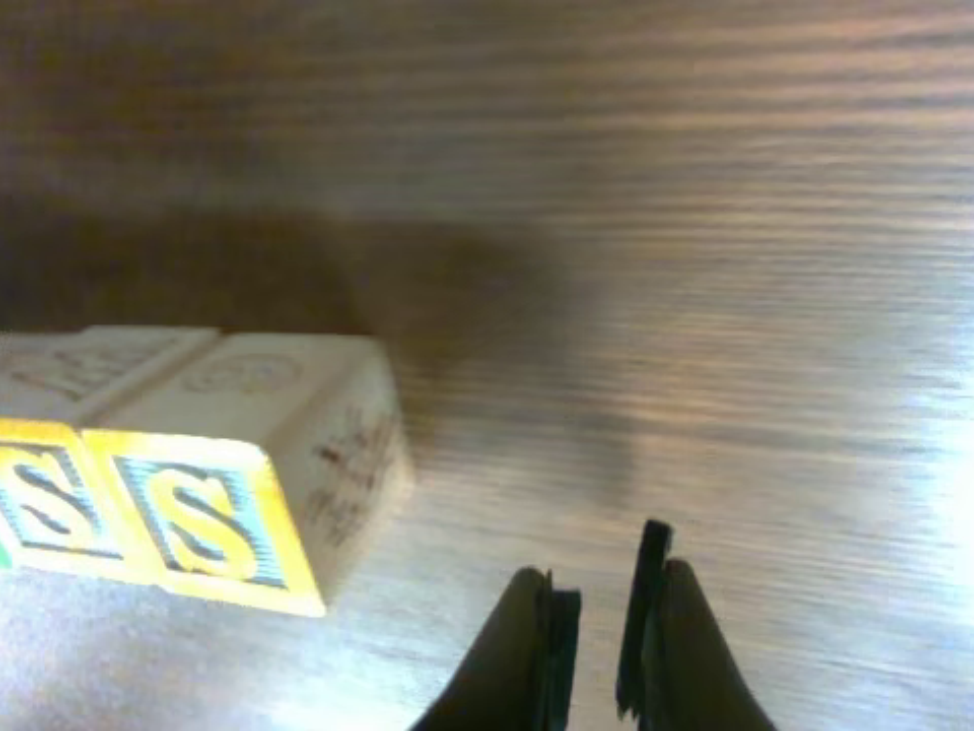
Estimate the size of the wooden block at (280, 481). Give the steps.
Physical size ≈ 4.3 cm
Edge pixels: (207, 354), (339, 583)
Size in the image = √((339 − 207)² + (583 − 354)²) = 264 px
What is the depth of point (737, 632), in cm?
12.1
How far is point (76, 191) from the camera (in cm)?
11.2
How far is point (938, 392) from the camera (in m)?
0.091
